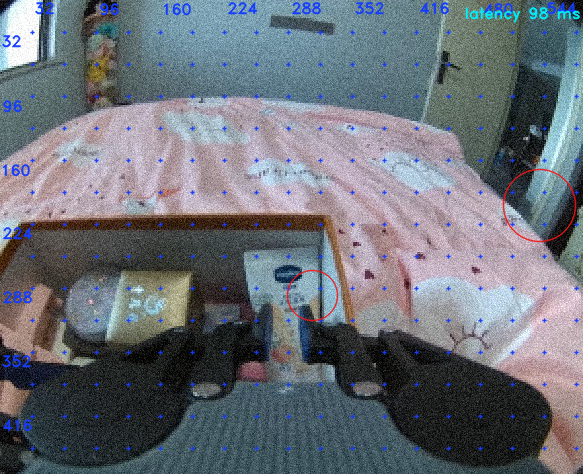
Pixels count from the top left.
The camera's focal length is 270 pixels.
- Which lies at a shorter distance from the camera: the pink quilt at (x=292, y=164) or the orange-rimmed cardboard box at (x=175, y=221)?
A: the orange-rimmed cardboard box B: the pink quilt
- A
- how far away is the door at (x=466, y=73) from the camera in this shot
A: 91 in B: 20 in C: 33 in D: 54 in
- D
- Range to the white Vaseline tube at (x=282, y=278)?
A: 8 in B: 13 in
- A
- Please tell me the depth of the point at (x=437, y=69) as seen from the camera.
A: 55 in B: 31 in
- A
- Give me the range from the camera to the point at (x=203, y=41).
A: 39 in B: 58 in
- B
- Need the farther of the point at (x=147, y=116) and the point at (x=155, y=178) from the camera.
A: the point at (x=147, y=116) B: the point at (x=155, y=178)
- A
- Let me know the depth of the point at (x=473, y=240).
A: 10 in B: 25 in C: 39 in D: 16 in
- D
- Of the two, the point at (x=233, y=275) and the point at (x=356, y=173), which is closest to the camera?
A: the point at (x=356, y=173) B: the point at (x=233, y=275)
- B
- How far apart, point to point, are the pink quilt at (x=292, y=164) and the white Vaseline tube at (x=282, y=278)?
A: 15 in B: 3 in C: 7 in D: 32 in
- A
